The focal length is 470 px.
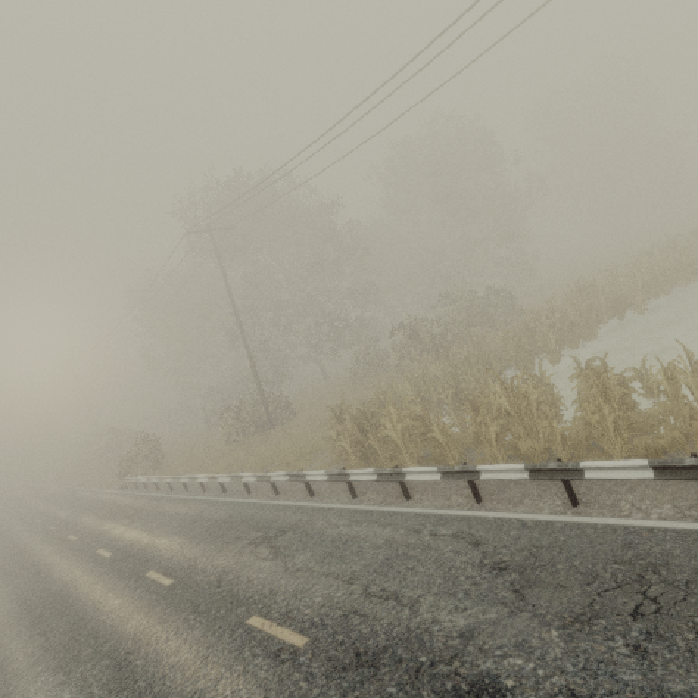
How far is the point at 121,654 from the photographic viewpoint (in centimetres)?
954

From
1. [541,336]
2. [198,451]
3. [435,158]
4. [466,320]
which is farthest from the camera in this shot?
[435,158]

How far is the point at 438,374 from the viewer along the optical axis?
19.5 meters

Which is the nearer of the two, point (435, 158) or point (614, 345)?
point (614, 345)

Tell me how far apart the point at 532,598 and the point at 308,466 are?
11.9 metres

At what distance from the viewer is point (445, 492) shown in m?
10.8

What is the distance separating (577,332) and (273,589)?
14566 mm

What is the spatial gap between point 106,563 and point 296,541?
8.24 meters

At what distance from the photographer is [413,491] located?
11.6m

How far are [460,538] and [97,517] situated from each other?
69.0 feet

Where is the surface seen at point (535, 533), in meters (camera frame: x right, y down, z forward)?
(2.99, 2.94, 7.61)

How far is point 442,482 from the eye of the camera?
11392mm

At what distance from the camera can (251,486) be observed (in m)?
18.2

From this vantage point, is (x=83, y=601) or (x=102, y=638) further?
(x=83, y=601)

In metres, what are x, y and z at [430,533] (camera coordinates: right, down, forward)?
(1.54, 3.43, 8.95)

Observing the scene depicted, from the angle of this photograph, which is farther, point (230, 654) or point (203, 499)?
point (203, 499)

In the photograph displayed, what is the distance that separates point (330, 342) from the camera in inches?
1307

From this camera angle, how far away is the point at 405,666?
19.9 ft

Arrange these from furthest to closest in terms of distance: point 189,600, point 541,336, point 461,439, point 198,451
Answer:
point 198,451 > point 541,336 > point 461,439 > point 189,600

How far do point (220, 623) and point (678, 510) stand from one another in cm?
795
